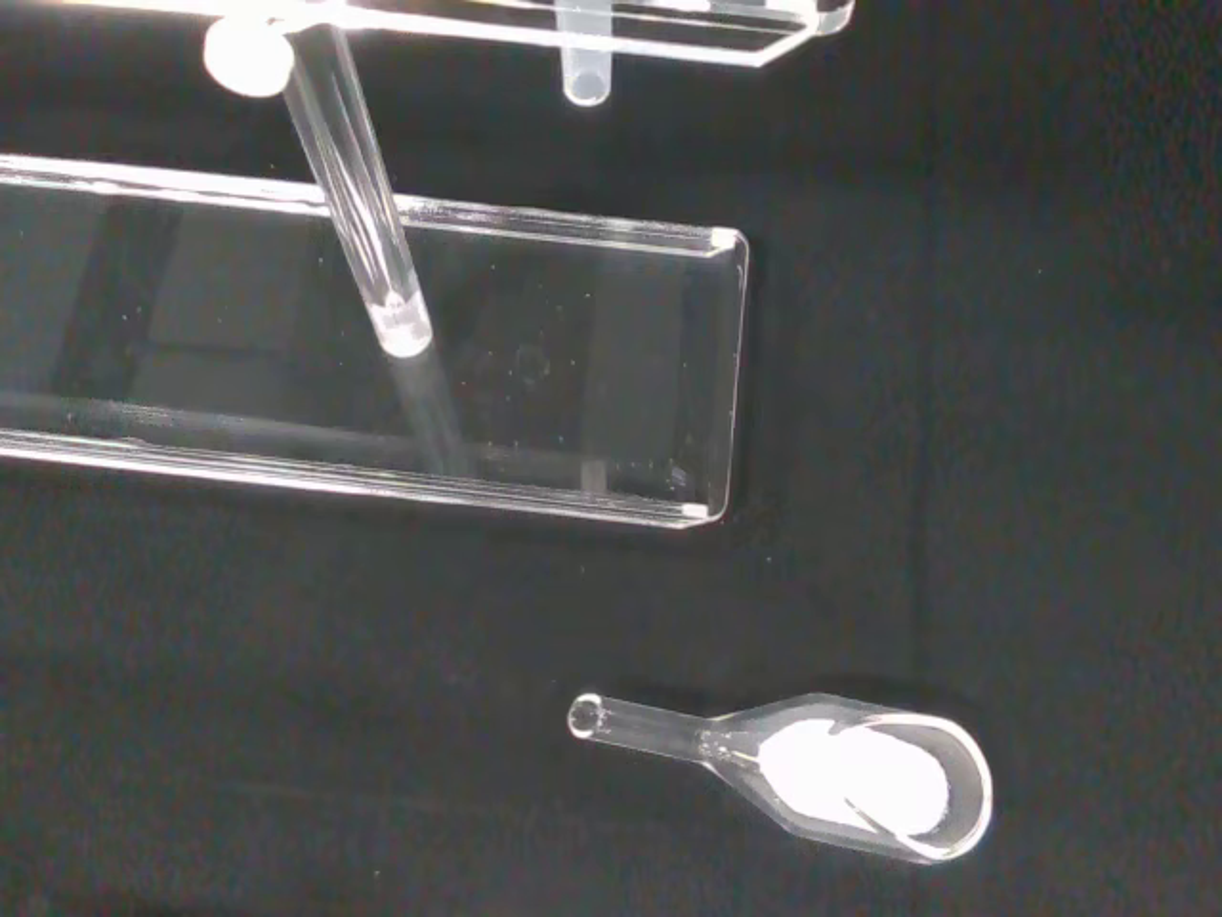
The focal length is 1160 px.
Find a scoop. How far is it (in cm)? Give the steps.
Location: (850, 774)
Edges: (567, 718), (992, 803)
Size in pixels = sqrt((992 - 567)**2 + (803 - 718)**2) = 433 px
Real size ~ 10.8 cm
Distance from the camera = focal length * real size / size in pixels = 1160 * 10.8 / 433 = 28.9 cm
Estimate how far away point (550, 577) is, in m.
0.32
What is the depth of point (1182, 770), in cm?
30.5
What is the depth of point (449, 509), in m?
0.33
